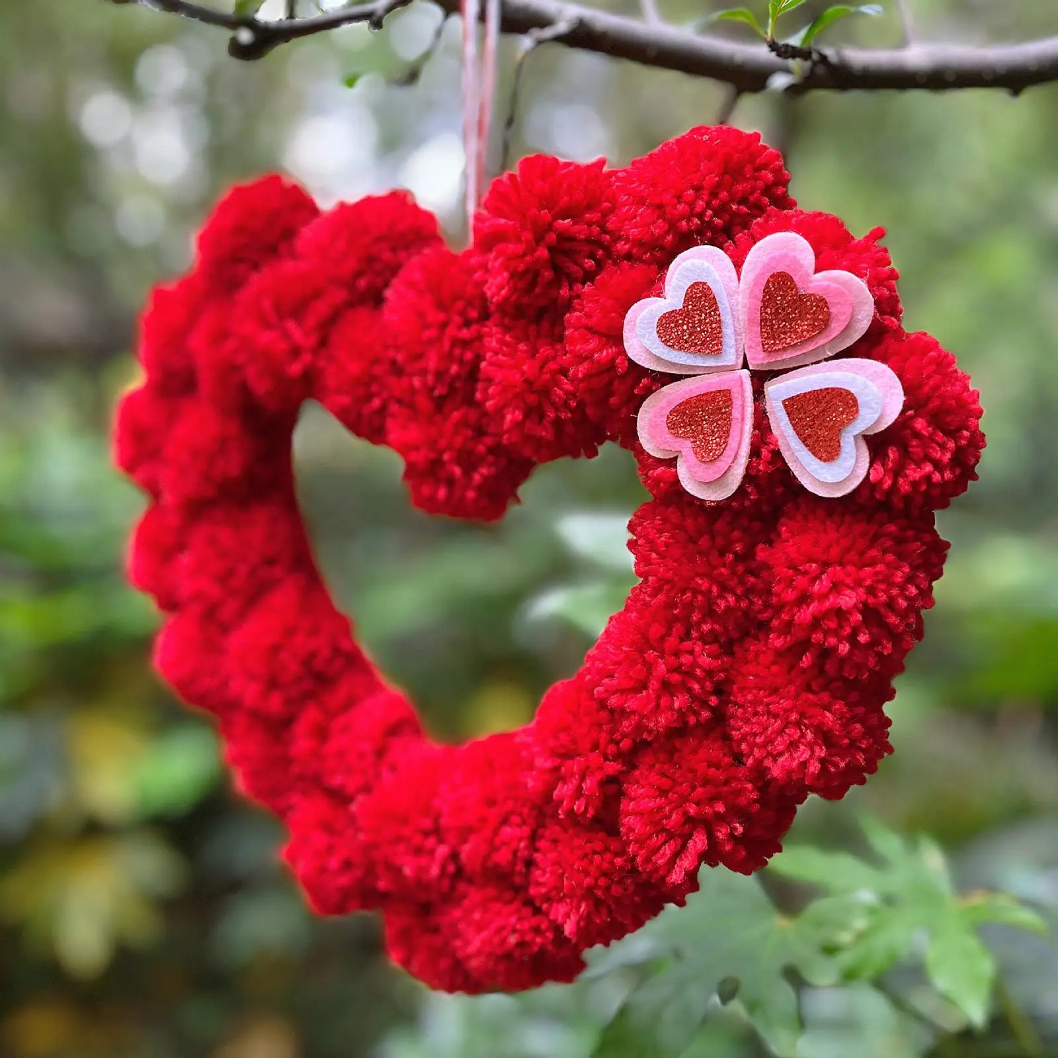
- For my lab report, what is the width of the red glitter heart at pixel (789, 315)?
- 27 mm
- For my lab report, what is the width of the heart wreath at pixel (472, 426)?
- 326 mm
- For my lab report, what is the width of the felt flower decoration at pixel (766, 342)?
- 98 mm
